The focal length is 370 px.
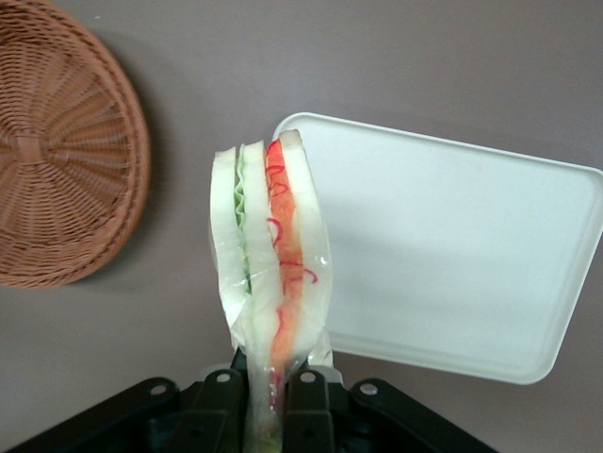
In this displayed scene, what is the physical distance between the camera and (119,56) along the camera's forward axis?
393mm

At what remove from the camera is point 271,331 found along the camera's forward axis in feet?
0.436

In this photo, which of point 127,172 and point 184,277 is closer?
point 127,172

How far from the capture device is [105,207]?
0.412 meters

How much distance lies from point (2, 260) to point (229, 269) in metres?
0.400

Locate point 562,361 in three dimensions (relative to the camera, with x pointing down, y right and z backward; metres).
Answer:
(0.161, 0.319, -0.449)

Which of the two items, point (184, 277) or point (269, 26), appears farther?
point (184, 277)

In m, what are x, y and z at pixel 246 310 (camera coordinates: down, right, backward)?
(0.030, -0.022, -0.139)

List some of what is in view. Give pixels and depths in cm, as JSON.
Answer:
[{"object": "cream-white tray", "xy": [452, 256], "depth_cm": 42.5}, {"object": "reddish-brown wicker basket", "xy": [57, 142], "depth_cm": 39.6}, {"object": "sandwich", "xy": [268, 256], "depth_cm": 14.8}]

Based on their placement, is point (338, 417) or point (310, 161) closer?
point (338, 417)

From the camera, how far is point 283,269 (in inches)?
5.72

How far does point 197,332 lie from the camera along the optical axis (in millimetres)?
455

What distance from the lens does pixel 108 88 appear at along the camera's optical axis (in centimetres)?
38.0

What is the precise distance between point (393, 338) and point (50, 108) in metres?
0.467

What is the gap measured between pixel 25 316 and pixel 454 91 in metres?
0.578

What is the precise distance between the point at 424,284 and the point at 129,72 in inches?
16.13

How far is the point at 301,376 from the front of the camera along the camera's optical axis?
117 millimetres

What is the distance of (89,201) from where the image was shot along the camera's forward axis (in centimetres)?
41.1
